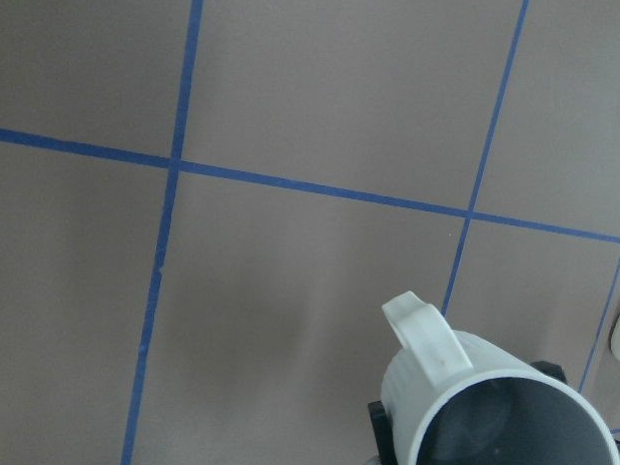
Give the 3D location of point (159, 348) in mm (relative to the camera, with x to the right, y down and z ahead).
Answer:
(-153, 118, 473)

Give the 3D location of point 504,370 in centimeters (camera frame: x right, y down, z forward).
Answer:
(8.1, 5.7, 19.2)

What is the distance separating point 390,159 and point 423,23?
0.510 feet

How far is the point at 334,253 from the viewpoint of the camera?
0.544m

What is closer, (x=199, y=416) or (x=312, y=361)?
(x=199, y=416)

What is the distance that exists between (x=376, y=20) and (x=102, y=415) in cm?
49.6

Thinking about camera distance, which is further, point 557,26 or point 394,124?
point 557,26

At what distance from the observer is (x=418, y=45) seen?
20.90 inches

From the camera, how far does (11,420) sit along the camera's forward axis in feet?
1.390

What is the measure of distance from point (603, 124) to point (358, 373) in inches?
21.08

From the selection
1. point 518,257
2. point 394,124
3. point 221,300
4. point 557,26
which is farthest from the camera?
point 518,257

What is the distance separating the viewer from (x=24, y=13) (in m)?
0.362

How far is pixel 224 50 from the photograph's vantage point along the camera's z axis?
43.7 centimetres

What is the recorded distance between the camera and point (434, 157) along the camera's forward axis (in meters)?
0.579

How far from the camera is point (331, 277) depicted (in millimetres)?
549

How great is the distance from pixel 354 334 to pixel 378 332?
37mm

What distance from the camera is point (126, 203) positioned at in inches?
16.84

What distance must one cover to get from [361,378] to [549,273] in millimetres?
363

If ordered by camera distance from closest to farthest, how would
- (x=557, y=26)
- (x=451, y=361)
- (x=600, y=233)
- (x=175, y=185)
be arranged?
(x=451, y=361) < (x=175, y=185) < (x=557, y=26) < (x=600, y=233)

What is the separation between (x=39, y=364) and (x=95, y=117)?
0.230m

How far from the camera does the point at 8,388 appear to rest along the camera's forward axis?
1.367 ft

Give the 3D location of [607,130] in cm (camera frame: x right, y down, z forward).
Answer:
(46.3, -15.8, 72.3)

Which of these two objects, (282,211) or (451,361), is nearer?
(451,361)
